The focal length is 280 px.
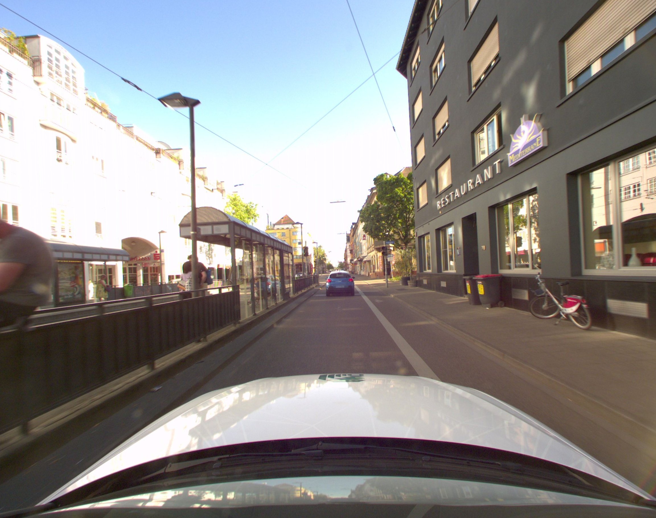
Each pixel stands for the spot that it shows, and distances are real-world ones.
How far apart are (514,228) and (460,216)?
2.14 m

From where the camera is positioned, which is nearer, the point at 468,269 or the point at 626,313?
the point at 626,313

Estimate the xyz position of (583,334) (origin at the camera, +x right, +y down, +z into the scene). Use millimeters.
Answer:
(4779, 1397, 4918)

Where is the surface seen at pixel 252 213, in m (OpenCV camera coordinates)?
(-11.77, -7.02, 44.09)

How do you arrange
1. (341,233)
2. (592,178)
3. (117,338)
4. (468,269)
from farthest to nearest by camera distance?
(341,233), (468,269), (592,178), (117,338)

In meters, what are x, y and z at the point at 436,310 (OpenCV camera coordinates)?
(3.57, 1.66, 8.83)

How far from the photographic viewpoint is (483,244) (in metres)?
9.86

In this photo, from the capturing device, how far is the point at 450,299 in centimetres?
1097

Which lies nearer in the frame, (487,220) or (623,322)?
(623,322)

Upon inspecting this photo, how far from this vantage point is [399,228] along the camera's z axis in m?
32.6

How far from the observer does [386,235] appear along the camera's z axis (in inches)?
1270

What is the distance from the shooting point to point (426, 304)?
10326 mm

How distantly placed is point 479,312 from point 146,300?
8.15 metres

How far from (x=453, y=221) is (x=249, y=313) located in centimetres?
969

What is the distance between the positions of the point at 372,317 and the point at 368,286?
617 inches

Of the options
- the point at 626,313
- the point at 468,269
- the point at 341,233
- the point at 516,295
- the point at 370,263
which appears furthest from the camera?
the point at 341,233

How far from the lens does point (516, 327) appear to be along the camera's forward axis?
19.2 feet

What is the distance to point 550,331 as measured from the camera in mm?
5340

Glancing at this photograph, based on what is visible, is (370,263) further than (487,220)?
Yes

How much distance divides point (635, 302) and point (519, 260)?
14.3ft

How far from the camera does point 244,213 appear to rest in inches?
1902

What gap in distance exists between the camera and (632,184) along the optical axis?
25.9ft

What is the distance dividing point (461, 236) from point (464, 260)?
3.42 ft
